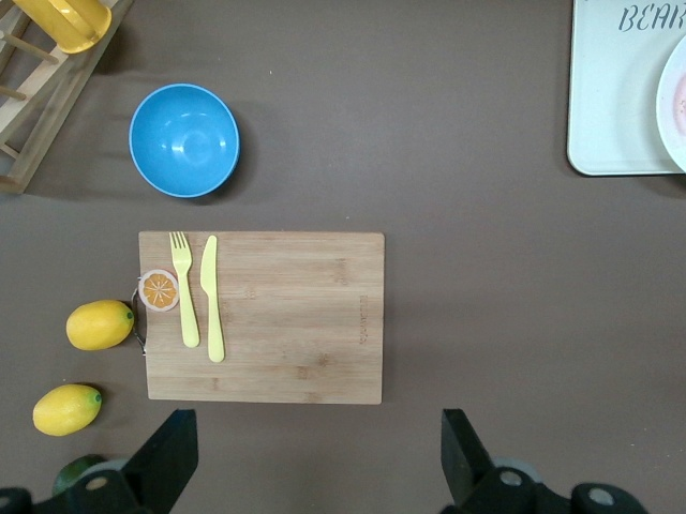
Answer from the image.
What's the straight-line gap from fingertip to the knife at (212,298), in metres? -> approx. 0.432m
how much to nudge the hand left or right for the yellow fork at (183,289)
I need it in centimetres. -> left by 21.0cm
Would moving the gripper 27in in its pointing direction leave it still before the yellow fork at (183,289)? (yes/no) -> no
